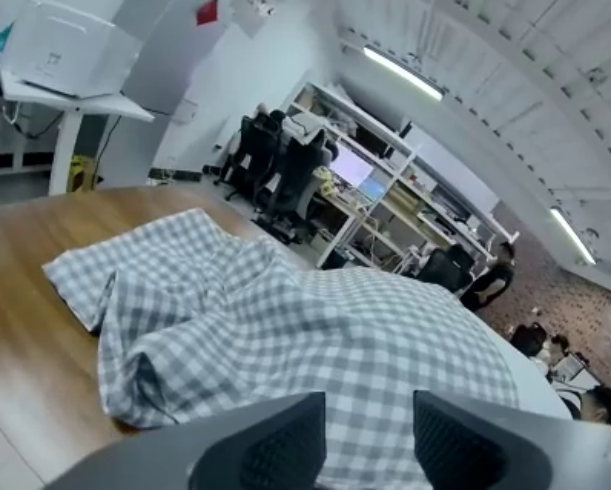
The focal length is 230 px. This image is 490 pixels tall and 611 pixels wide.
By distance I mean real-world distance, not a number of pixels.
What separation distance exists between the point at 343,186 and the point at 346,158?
37.1 centimetres

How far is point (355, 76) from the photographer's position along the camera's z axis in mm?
3770

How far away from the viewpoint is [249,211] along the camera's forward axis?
289.5cm

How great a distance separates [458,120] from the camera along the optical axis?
2952 millimetres

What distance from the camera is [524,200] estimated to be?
9.823ft

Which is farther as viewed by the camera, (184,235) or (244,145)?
(244,145)

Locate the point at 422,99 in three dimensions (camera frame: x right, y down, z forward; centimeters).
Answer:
(177.6, -251.3, 331.5)

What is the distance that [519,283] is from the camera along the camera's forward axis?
3.94 m

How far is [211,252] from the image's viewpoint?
0.39m

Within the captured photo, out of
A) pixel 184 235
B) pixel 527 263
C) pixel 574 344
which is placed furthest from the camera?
pixel 527 263

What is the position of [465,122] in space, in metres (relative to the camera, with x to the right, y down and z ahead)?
(2.257, -1.972, 2.838)

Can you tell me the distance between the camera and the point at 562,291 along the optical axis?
8.856ft

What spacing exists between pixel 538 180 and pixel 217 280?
4458 mm

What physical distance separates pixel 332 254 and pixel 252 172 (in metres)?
1.27

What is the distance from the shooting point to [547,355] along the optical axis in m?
1.54

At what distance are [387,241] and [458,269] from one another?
1371 mm

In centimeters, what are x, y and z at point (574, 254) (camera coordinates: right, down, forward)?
(515.1, -6.9, 267.0)

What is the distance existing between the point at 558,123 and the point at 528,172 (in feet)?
4.48

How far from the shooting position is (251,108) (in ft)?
9.62

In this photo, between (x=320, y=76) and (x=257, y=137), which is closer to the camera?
(x=257, y=137)

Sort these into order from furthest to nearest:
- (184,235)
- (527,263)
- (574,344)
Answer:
(527,263), (574,344), (184,235)

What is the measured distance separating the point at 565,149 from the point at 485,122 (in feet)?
4.23

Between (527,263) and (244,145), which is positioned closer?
(244,145)
